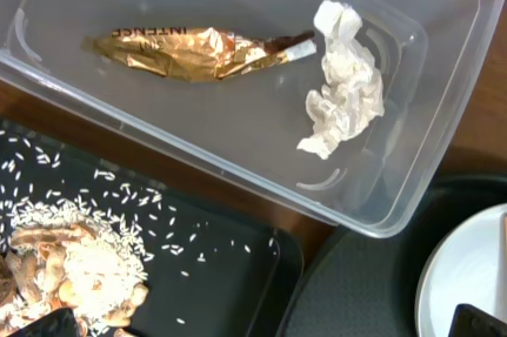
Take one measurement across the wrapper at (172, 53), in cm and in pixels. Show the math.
Actual span ≈ 15.2 cm
Endpoints: (95, 51), (300, 57)
Apparent span = √((300 − 95)² + (57 − 51)²) = 205 px
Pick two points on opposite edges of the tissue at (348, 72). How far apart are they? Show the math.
Actual span ≈ 9.2 cm
Endpoints: (339, 142), (356, 11)
Apparent span = √((356 − 339)² + (142 − 11)²) = 132 px
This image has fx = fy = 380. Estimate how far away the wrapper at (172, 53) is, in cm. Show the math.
Depth = focal length × actual span ÷ apparent span = 380 × 15.2 ÷ 205 = 28.2 cm
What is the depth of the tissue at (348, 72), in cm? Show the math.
Depth = focal length × actual span ÷ apparent span = 380 × 9.2 ÷ 132 = 26.5 cm
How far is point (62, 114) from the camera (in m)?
0.294
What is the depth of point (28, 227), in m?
0.284
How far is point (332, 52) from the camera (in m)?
0.267
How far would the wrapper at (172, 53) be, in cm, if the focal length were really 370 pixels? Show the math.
Depth = focal length × actual span ÷ apparent span = 370 × 15.2 ÷ 205 = 27.4 cm
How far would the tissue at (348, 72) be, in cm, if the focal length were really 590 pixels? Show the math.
Depth = focal length × actual span ÷ apparent span = 590 × 9.2 ÷ 132 = 41.1 cm
